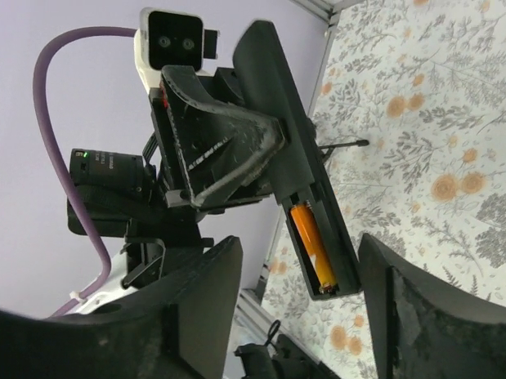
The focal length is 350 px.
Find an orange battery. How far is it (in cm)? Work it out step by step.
Location: (302, 213)
Opposite edges: (298, 205), (331, 290)
Span in the image = √((331 − 298)² + (290 − 205)²) = 91 px
Real span ≈ 4.5 cm
Depth = focal length × real span ÷ span in the image = 350 × 4.5 ÷ 91 = 17.3 cm
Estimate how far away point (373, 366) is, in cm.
53.0
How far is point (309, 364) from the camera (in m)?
0.629
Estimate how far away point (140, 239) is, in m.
0.311
